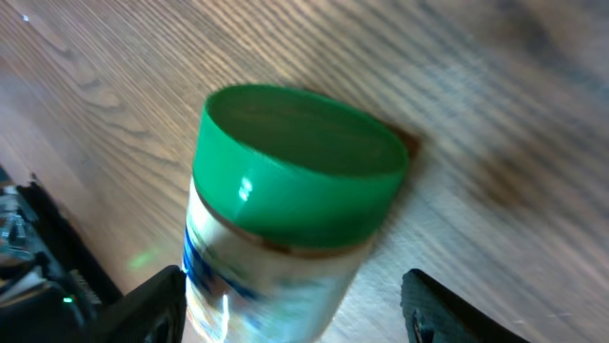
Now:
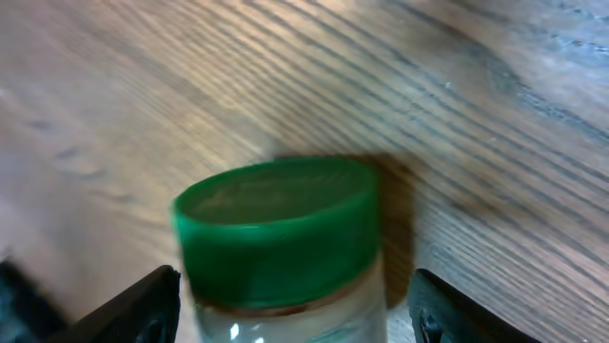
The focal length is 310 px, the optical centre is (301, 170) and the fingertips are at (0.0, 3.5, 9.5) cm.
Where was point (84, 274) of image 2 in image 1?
[100, 204]
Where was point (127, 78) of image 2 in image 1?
[152, 10]
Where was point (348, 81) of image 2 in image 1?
[368, 28]
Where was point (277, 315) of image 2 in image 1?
[262, 246]
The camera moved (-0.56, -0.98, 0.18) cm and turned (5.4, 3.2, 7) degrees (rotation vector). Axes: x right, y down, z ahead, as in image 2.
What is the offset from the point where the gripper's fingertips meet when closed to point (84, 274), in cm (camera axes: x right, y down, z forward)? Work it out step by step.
Match in image 1: (100, 204)
Lens distortion: small, but the shift is too small to rely on once the turn is undone
Depth ≈ 26.1 cm
Right of the camera ≈ -18.6 cm
Down from the camera ≈ 8.9 cm
Offset = (right, down, depth) - fingertips = (-18.6, 8.9, 26.1) - (0.0, 3.5, 9.5) = (-18.6, 5.4, 16.6) cm
Between the fingers? no
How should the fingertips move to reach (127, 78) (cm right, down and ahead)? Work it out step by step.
Match in image 1: (152, 10)
Lens distortion: small
Corrected for the turn = (152, 10) rotated by (-5.4, -3.2, -7) degrees = (120, 61)
Parallax in y = 61 - 78 = -17 px
Pixels from centre = 61 - 170 = -109 px
Depth = (focal length · move down - pixels from centre · move ahead) / parallax = (310 · (-0.98) - (-109) · 0.18) / (-17) = (-303.8 - (-19.62)) / (-17) = -284.18 / (-17) = 16.7 cm
Right of the camera = (x - centre x) · depth / focal length = (127 - 301) · 16.7 / 310 = -9.4 cm
Down from the camera = (y - centre y) · depth / focal length = (78 - 170) · 16.7 / 310 = -5.0 cm
Offset = (right, down, depth) - fingertips = (-9.4, -5.0, 16.7) - (0.0, 3.5, 9.5) = (-9.4, -8.5, 7.2) cm
Between the fingers? no
